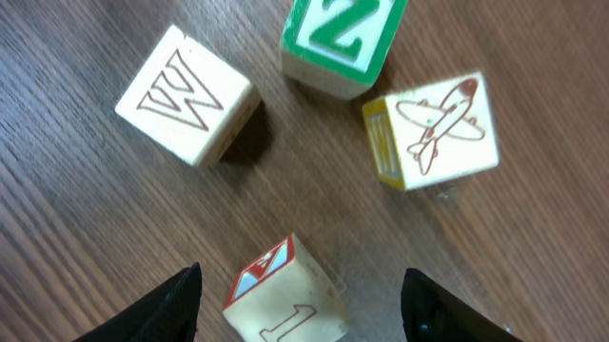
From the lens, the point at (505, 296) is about 0.131 metres away.
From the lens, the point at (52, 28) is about 0.114 metres away.
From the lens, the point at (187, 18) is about 0.116 metres away.
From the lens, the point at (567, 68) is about 0.124 metres away.
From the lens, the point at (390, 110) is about 0.091 metres away.
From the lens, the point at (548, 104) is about 0.125 metres away.
